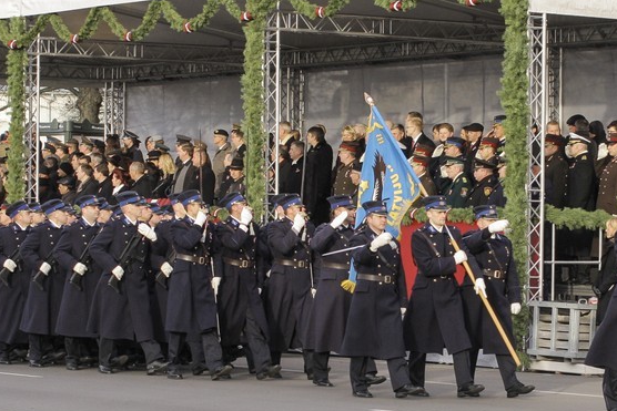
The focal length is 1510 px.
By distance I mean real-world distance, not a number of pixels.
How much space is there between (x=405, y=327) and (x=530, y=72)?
4.11 meters

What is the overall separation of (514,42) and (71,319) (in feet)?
18.8

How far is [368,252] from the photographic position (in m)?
13.7

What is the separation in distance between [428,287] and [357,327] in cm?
76

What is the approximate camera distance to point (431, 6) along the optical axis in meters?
20.8

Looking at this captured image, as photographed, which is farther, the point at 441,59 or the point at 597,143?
the point at 441,59

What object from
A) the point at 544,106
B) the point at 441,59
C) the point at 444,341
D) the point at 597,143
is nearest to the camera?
the point at 444,341

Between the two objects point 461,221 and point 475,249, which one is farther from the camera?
point 461,221

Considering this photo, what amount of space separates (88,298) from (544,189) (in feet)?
17.0

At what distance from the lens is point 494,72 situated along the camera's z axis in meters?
23.9

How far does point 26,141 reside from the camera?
2269cm

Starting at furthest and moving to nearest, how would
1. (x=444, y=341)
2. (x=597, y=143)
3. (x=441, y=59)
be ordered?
(x=441, y=59) → (x=597, y=143) → (x=444, y=341)

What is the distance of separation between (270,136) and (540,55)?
4.12m

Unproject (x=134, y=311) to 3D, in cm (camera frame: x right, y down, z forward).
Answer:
(-184, 113, 1594)

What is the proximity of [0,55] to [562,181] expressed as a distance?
13.9 metres

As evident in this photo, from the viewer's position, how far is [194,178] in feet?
70.2

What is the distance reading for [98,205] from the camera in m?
17.1

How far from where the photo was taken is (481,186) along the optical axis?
1726 centimetres

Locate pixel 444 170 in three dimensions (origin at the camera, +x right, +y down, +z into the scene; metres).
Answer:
(1.61, -0.42, 17.81)

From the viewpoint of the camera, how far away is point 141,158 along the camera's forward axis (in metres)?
23.6

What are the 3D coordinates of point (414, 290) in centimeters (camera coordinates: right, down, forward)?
(98, 79, 1395)

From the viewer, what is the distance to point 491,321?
1382cm

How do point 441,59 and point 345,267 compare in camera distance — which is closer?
point 345,267
